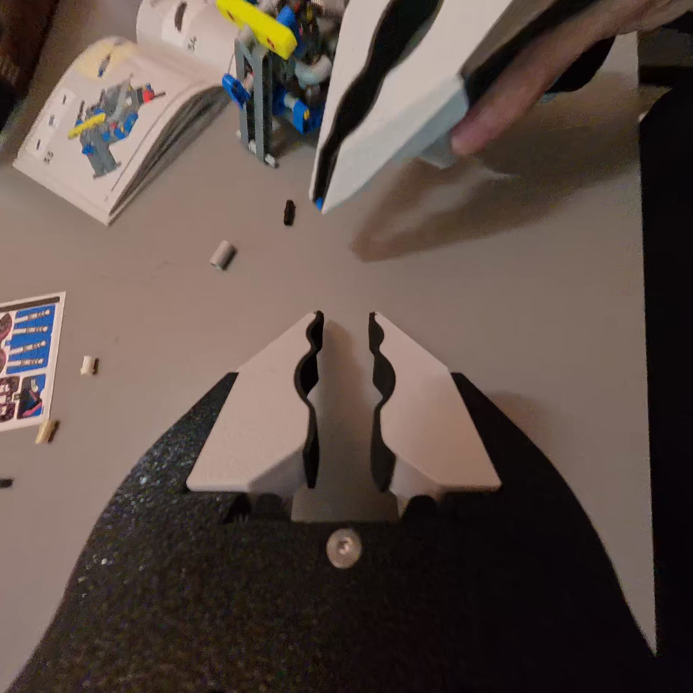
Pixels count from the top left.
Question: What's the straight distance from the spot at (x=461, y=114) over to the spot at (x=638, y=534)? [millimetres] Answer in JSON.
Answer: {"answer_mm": 182}

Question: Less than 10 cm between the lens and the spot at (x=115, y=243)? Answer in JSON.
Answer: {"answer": false}

